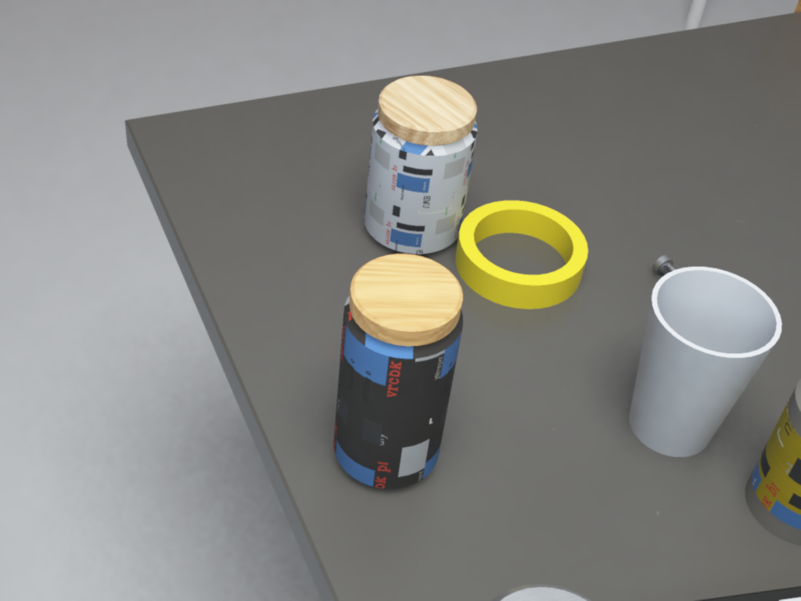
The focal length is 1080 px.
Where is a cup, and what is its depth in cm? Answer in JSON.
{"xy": [690, 373], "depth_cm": 64.5}
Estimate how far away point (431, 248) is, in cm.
82.1
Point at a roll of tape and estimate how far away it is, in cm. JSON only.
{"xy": [513, 283], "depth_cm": 78.2}
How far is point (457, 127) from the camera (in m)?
0.754
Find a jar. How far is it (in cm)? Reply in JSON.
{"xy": [420, 164], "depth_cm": 76.4}
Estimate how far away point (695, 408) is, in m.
0.667
